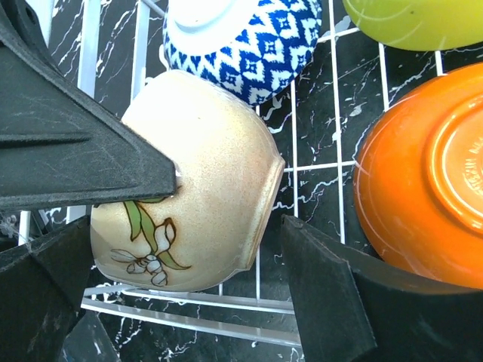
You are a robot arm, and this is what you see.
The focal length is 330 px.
How big is the sideways gap from the hand to the blue-patterned bowl located at x=240, y=41, and which way?
=> right 0.030 m
Along the approach vector, what's the offset from the TCP to the blue-patterned bowl located at x=240, y=41?
=> 0.105 m
How far back from the lens is the dish rack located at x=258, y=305?
=> 0.248 m
if the hand moves 0.048 m straight ahead, does it still fall short of the yellow-green bowl located at x=423, y=26
Answer yes or no.
=> yes
the depth at the beige bowl located at x=176, y=243?
=> 0.127 m
How far the fingers are from the orange bowl located at x=440, y=167?
=> 0.102 m
Find the left/right offset of the dish rack relative to the tips of the gripper.
=> right 0.049 m
